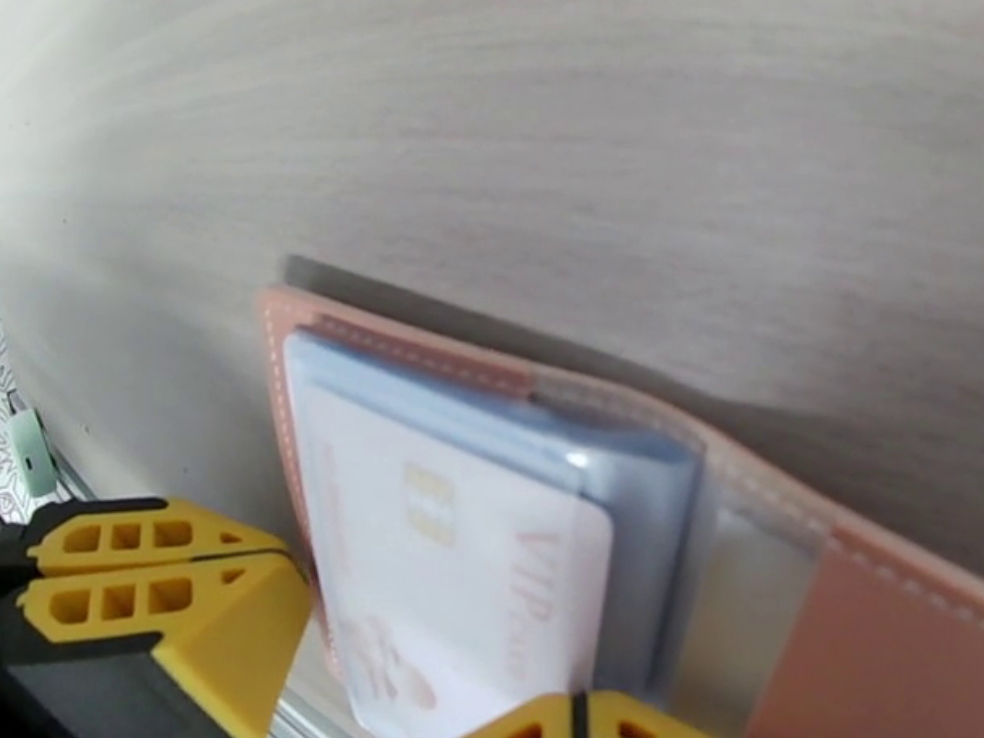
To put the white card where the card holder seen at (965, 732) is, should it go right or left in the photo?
right
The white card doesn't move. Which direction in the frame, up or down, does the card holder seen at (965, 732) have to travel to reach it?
up
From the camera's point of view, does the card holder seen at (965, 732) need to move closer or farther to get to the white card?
farther
